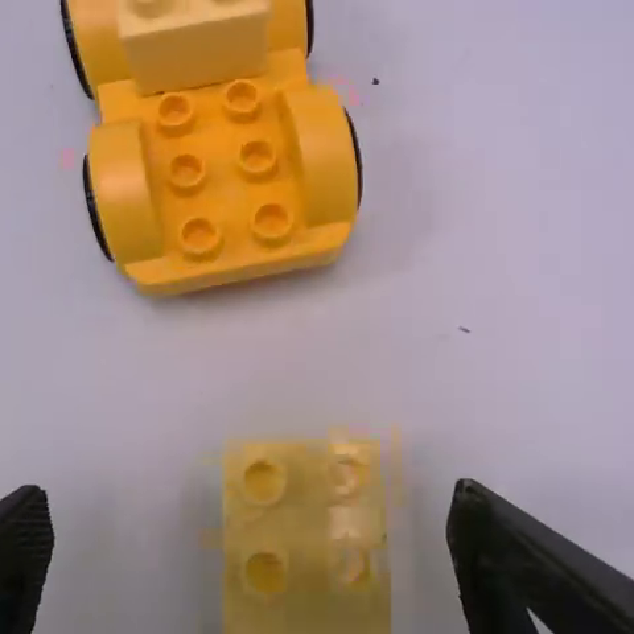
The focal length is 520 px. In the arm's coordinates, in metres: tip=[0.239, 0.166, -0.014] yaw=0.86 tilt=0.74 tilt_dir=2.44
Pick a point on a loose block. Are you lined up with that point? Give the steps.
Loose block: pixel (307, 536)
Spot straight below the gripper: (248, 512)
Error right in the picture ≈ 0.010 m
Error up in the picture ≈ -0.004 m
Picture right, in the arm's axes = (cos(yaw), sin(yaw)) = (cos(0.86), sin(0.86)) = (0.652, 0.758)
Picture up, in the arm's axes = (-sin(yaw), cos(yaw)) = (-0.758, 0.652)
Move = error right · picture right + error up · picture up = 0.010 · (0.652, 0.758) + (-0.004) · (-0.758, 0.652) = (0.010, 0.005) m
New position = tip + move = (0.239, 0.166) + (0.010, 0.005) = (0.249, 0.171) m
Length of the move = √(0.010² + 0.005²) = 0.011 m
Lined up (within 0.02 m)? 0.011 < 0.02, so yes
